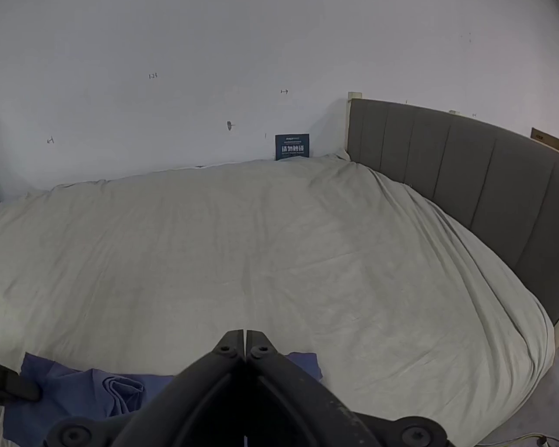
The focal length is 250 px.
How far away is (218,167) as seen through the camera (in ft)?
3.457

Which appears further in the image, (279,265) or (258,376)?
(279,265)

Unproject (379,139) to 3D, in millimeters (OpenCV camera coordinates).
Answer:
(394, -324, 886)

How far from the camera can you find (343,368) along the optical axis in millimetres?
297

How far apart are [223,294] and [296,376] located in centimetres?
35.9

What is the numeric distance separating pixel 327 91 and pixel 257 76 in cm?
35.7

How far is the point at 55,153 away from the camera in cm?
89.8

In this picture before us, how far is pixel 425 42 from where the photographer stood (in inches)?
41.49

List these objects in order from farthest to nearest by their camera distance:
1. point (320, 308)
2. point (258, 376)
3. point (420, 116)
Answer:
point (420, 116)
point (320, 308)
point (258, 376)

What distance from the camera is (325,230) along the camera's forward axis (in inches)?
22.88

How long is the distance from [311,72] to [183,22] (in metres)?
0.647

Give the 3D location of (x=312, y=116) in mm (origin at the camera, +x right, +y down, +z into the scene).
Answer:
(175, -534, 1166)

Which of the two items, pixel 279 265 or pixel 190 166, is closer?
pixel 279 265

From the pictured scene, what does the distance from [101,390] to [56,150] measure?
130.3 cm

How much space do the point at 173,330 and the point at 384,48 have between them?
151.3cm

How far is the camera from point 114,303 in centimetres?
36.2

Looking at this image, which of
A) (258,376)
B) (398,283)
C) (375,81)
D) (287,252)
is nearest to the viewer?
(258,376)

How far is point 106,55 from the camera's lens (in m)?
0.771

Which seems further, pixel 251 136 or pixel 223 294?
pixel 251 136

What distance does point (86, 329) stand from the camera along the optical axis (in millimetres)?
303

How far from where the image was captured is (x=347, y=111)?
1147 millimetres

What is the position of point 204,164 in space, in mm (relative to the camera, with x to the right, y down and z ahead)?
(-363, -296, 1158)

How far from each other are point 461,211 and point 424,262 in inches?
8.26
